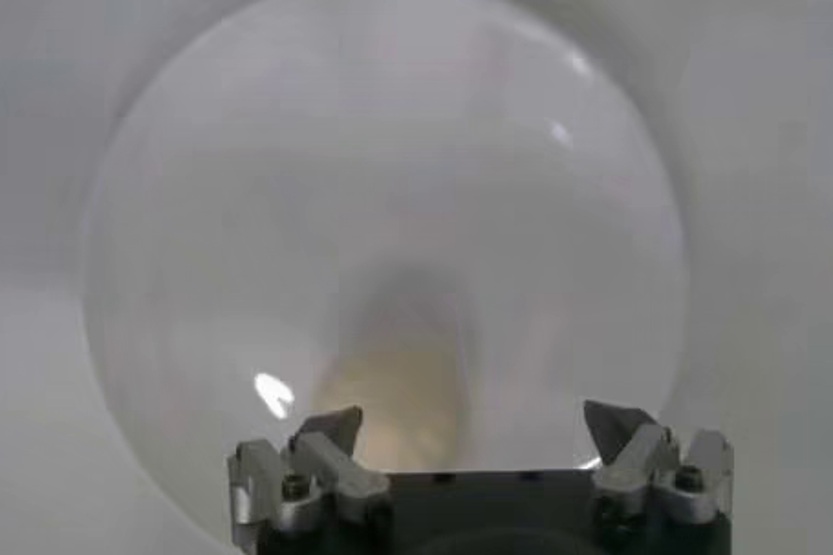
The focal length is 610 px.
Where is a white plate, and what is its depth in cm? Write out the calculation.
Location: (385, 237)
Opposite edges: (85, 299), (665, 177)
Size in pixels = √((665 - 85)² + (299 - 177)²) = 593 px
Real size ≈ 31.6 cm
Depth = focal length · real size / size in pixels = 610 · 31.6 / 593 = 32.5 cm
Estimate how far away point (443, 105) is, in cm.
32.9
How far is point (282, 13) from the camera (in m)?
0.306
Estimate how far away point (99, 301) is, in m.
0.306
